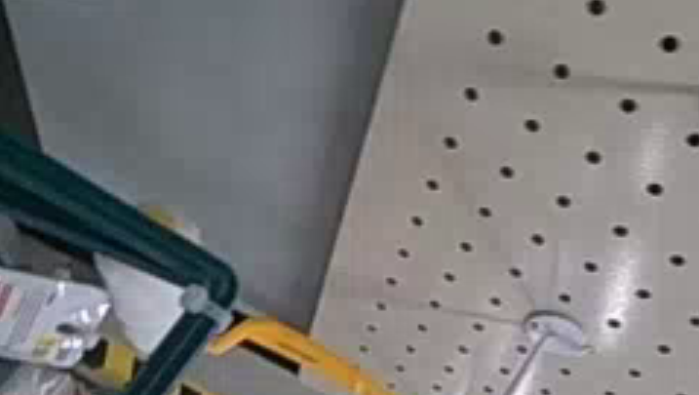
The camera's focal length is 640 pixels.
Prompt: Could you estimate how far the spot at (425, 378) is from the camera in centimeters? Leave out the unit.
Response: 43.2

Prompt: Could you estimate how far the spot at (510, 373) is from the camera in centimeters? Leave out the unit.
Response: 38.1

Prompt: Could you estimate how far the spot at (598, 48) is from the camera in centimeters? Leave out the unit.
Response: 22.9

Prompt: Could you estimate how far the spot at (542, 258) is from the camera in centimeters? Leave out the unit.
Response: 30.8

Prompt: Could you estimate how far the spot at (630, 235) is from the camera in centimeters? Leave out the unit.
Response: 27.3

Prompt: Could you estimate how far the spot at (668, 159) is from the camera in centimeters? Leave out the unit.
Response: 24.1

Prompt: I'd like to know the distance between the spot at (510, 373) and the spot at (598, 48). Answer in centimeters. Leave out the unit.
Response: 22.5

Prompt: Could you work out the distance between the spot at (542, 258) and the spot at (668, 159) in centimeters? Leave out the unit.
Response: 8.7

